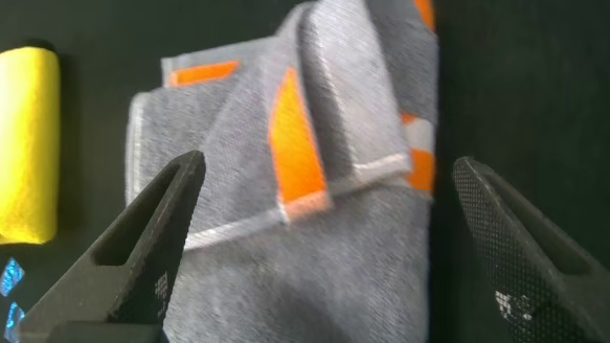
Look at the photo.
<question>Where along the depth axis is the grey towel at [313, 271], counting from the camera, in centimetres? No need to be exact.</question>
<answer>14</answer>
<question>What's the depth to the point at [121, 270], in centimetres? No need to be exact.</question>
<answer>7</answer>
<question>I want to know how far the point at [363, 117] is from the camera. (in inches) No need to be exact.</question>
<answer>5</answer>
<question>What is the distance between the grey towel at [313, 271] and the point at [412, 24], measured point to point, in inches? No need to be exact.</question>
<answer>5</answer>
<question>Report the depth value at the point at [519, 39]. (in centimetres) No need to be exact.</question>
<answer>17</answer>
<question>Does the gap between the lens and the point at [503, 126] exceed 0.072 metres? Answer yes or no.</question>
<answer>yes</answer>
